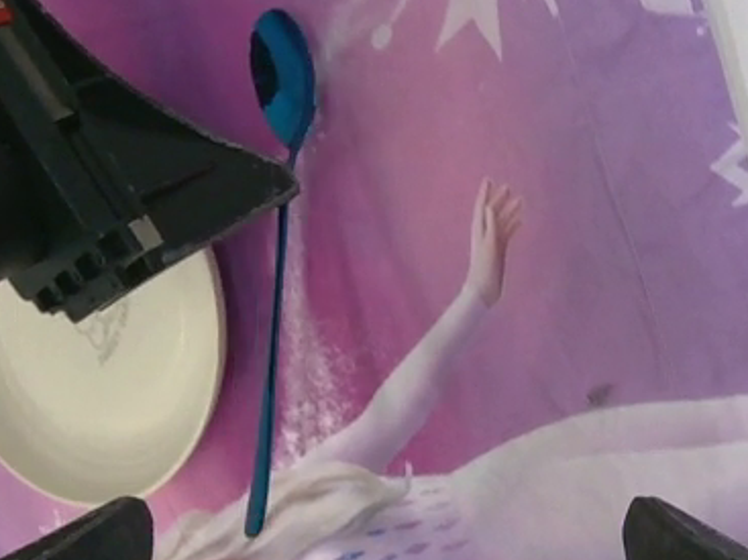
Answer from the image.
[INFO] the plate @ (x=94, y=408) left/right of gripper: left
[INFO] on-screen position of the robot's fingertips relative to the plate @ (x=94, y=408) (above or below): below
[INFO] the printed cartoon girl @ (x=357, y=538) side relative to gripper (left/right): left
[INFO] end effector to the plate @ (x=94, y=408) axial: 187 mm
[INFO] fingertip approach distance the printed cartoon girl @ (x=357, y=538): 107 mm
